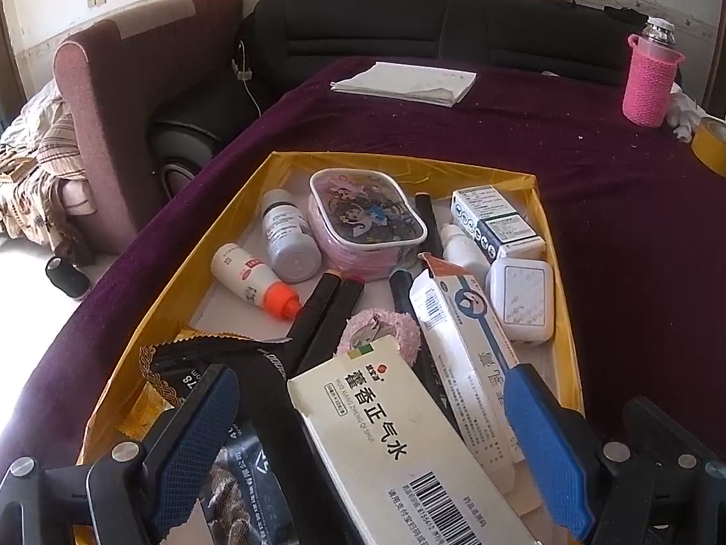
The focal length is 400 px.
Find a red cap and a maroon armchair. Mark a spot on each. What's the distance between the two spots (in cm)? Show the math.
Red cap: at (281, 302), depth ~ 23.3 cm
Maroon armchair: at (116, 69), depth ~ 93.5 cm
Difference across the image ~ 96.2 cm
Depth difference = 93.5 - 23.3 = 70.2 cm
Distance = sqrt(difference across the image**2 + depth difference**2) = sqrt(96.2**2 + 70.2**2) = 119.1 cm
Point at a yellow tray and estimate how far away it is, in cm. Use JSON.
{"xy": [127, 404], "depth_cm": 16.7}
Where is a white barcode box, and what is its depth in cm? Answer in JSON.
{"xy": [446, 538], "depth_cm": 9.1}
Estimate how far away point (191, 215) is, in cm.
31.2
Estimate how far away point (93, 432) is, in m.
0.140
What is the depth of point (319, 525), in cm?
11.0
